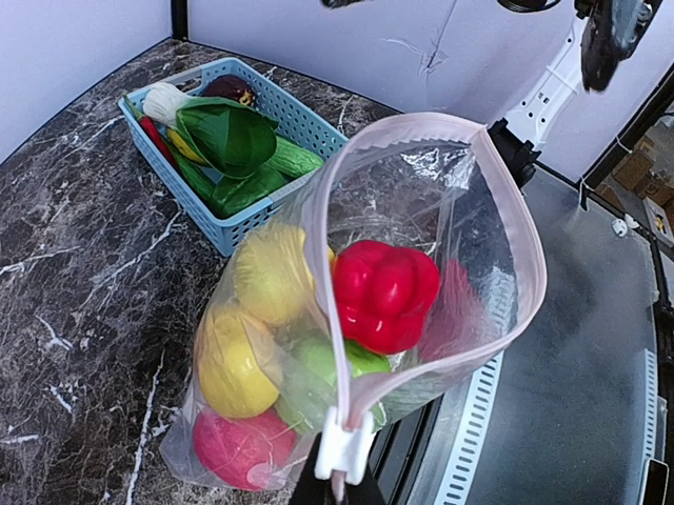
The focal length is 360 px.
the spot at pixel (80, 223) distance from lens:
40.7 cm
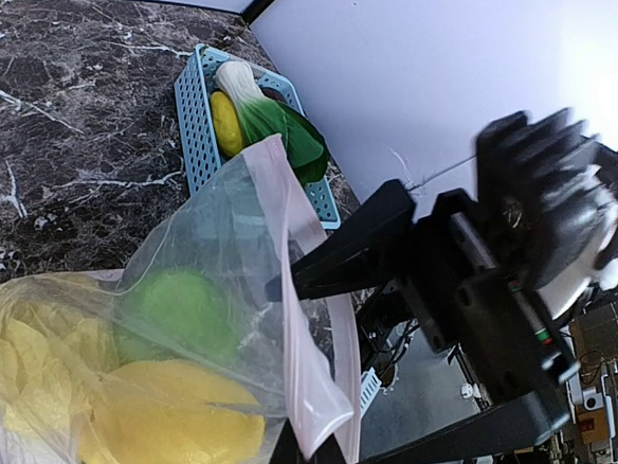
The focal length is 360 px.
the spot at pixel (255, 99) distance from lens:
47.9 cm
